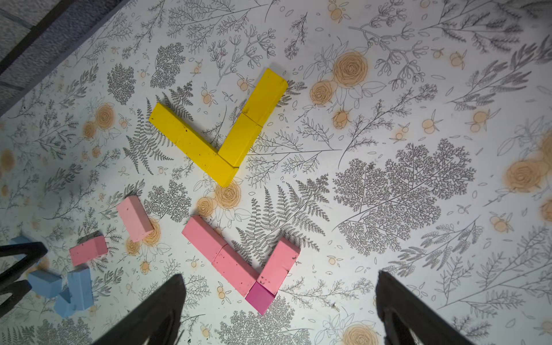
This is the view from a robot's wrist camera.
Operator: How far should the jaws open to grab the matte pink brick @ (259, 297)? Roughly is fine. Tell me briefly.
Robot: To fit around the matte pink brick @ (259, 297), the fingers should spread 1 inch.
